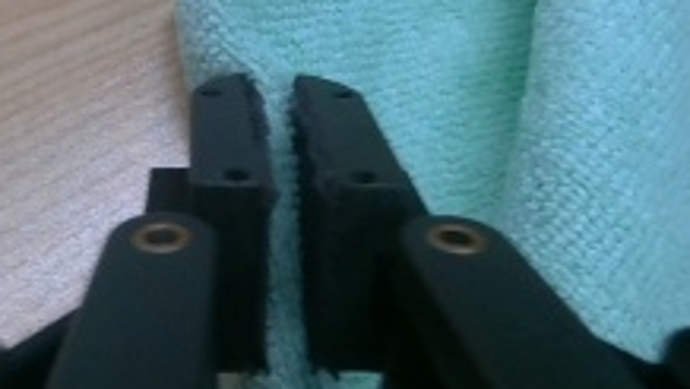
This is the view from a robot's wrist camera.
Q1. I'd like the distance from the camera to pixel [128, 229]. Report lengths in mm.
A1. 73

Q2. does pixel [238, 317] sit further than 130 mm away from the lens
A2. no

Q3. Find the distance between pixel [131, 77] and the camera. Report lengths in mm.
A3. 117

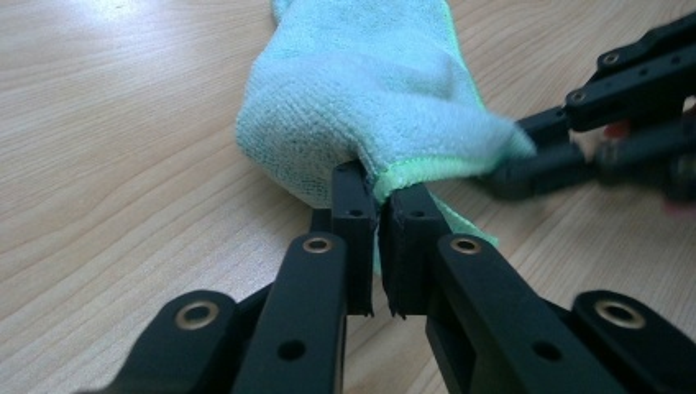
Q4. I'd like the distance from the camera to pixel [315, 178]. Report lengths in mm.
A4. 128

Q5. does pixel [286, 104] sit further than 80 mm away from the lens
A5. yes

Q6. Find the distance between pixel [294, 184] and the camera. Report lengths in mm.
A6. 135

